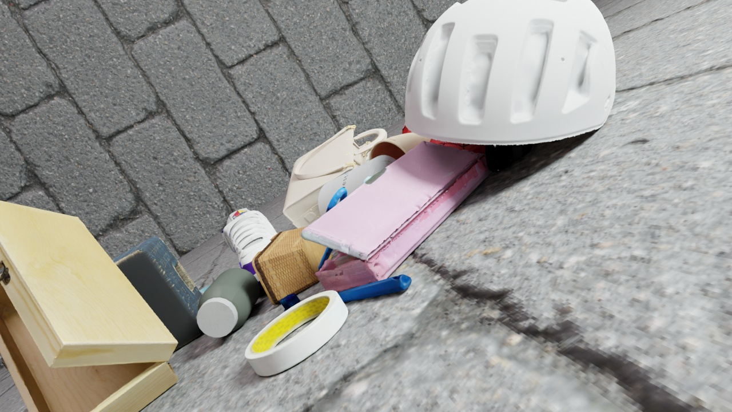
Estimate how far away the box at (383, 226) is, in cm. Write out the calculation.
Opposite edges: (317, 279), (481, 154)
True size across the line of sight ≈ 22.0 cm
Size in pixels = √((481 - 317)² + (279 - 154)²) = 206 px
Focal length ≈ 520 px
Distance = focal length × true size / size in pixels = 520 × 22.0 / 206 = 55.5 cm
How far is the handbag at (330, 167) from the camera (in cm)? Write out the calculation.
Opposite edges: (380, 128), (296, 227)
True size across the line of sight ≈ 22.6 cm
Size in pixels = √((380 - 296)² + (227 - 128)²) = 130 px
Distance = focal length × true size / size in pixels = 520 × 22.6 / 130 = 90.4 cm
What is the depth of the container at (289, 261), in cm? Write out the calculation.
Opposite edges: (260, 281), (325, 246)
True size across the line of sight ≈ 9.1 cm
Size in pixels = √((325 - 260)² + (281 - 246)²) = 74 px
Distance = focal length × true size / size in pixels = 520 × 9.1 / 74 = 63.9 cm
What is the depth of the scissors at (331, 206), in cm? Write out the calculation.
Opposite edges: (369, 176), (318, 270)
True size across the line of sight ≈ 12.4 cm
Size in pixels = √((369 - 318)² + (270 - 176)²) = 107 px
Distance = focal length × true size / size in pixels = 520 × 12.4 / 107 = 60.3 cm
